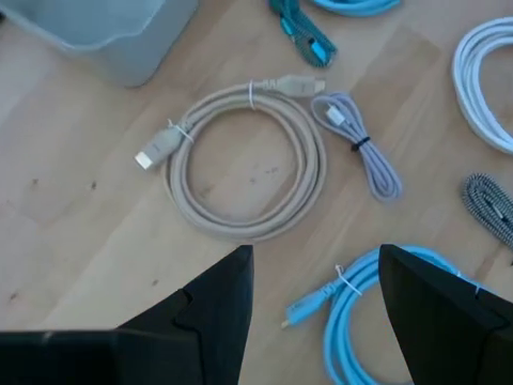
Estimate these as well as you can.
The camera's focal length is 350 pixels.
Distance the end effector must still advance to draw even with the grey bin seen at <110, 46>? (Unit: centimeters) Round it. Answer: 17 centimeters
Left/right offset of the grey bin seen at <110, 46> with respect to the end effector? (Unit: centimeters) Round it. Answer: left by 13 centimeters
